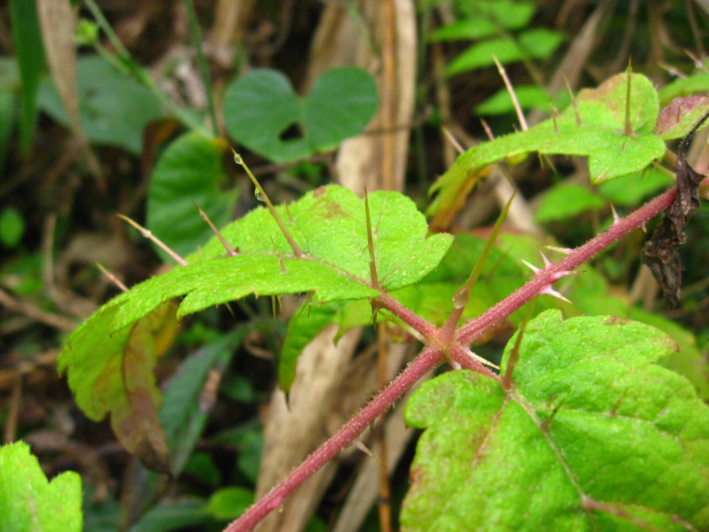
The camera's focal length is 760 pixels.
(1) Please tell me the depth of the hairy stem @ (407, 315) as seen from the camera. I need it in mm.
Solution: 135 mm
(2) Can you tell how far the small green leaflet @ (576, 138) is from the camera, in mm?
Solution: 156 mm
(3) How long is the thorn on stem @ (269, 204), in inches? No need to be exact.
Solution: 1 in
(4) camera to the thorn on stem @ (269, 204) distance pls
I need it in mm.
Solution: 143 mm
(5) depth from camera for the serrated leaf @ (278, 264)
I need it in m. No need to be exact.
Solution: 0.14 m
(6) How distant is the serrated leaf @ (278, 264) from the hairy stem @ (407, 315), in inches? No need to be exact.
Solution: 1 in
